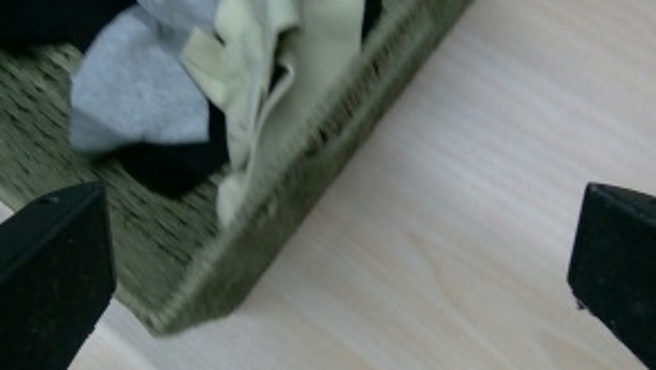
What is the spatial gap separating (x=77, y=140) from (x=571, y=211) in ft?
0.89

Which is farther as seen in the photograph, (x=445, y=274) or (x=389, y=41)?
(x=445, y=274)

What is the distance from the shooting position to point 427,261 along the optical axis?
0.27m

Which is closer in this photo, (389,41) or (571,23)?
(389,41)

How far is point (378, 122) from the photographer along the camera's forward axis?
0.914ft

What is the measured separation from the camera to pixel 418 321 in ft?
0.88

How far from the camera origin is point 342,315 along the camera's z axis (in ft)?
0.89

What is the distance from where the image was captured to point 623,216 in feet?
0.27

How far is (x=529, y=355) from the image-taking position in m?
0.26

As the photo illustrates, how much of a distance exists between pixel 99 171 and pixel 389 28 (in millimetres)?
199

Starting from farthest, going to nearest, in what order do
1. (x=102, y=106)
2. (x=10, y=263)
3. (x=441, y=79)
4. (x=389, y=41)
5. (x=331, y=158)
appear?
1. (x=441, y=79)
2. (x=102, y=106)
3. (x=331, y=158)
4. (x=389, y=41)
5. (x=10, y=263)

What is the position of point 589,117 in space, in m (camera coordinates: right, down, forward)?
(0.146, -0.038, 0.282)

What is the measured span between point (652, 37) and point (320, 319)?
0.25m

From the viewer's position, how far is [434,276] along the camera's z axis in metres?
0.27

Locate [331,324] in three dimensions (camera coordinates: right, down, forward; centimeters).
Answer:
(0.1, 7.6, 27.0)

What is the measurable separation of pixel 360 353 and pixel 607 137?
0.594 ft

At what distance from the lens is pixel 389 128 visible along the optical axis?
0.938 ft
